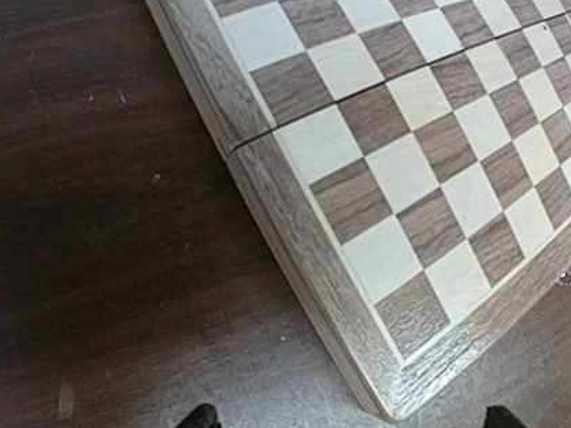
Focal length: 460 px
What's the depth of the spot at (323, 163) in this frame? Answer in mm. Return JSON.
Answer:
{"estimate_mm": 199}
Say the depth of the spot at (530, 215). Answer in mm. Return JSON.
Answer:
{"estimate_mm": 230}
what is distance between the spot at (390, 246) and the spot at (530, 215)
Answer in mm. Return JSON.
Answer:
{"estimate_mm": 93}
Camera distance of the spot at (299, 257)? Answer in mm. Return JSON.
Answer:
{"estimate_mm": 190}
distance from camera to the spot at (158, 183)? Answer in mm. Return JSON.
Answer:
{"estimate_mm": 204}
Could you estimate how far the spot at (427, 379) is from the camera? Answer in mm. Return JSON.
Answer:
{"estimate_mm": 199}
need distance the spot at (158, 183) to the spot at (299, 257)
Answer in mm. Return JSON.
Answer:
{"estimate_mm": 72}
